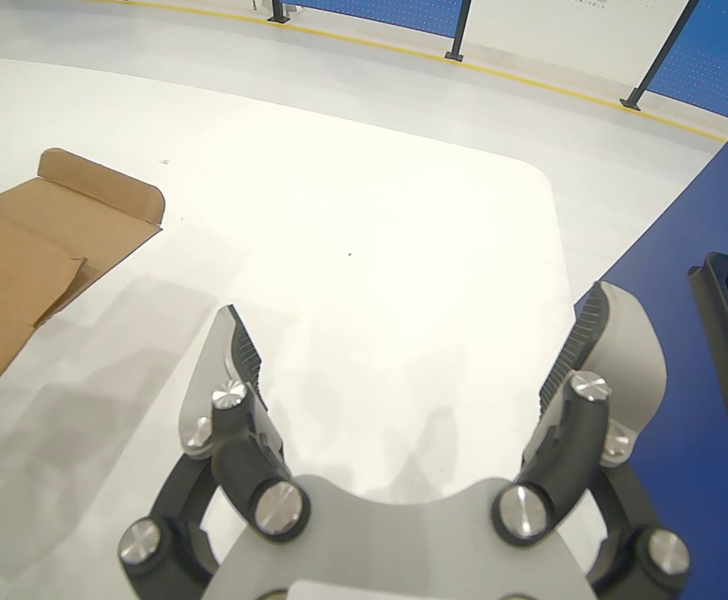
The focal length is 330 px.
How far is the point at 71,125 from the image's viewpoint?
1.431 ft

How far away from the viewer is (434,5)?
2.28 m

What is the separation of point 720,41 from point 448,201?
10.312 feet

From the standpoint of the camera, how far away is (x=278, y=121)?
1.539ft

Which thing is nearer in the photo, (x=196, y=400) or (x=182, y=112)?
(x=196, y=400)

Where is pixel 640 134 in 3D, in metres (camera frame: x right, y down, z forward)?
(1.973, -1.172, 2.044)

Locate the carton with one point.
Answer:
(19, 263)

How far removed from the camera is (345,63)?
91.64 inches

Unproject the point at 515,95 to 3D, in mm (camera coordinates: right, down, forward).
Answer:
(1120, -1490, 2216)

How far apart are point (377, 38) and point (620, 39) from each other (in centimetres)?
183.4

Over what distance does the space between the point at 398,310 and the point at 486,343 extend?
0.08 metres

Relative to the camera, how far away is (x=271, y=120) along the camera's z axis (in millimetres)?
468

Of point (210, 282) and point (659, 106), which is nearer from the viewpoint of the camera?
point (210, 282)

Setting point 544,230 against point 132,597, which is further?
point 544,230

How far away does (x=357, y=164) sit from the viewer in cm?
42.3

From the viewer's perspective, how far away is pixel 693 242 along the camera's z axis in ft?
0.81

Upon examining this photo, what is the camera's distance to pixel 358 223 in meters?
0.36

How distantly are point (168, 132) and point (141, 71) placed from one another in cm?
237.1
